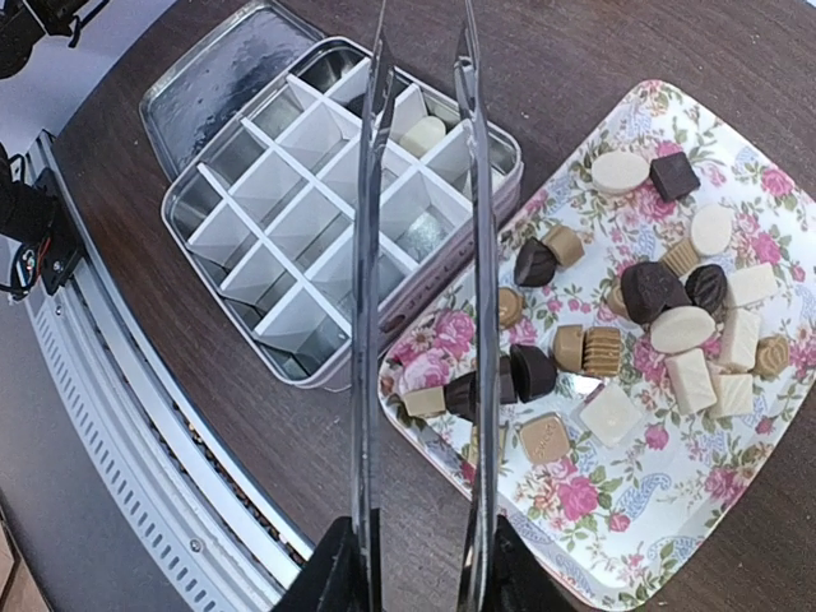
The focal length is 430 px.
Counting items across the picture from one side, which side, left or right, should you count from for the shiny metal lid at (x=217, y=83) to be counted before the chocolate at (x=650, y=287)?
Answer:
left
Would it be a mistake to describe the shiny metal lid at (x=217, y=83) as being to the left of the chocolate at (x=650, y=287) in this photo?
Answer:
no
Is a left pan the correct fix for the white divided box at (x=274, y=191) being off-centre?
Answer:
yes
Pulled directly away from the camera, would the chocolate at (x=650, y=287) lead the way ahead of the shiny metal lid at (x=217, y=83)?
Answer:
no
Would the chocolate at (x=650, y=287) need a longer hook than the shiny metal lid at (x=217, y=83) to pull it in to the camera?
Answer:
no
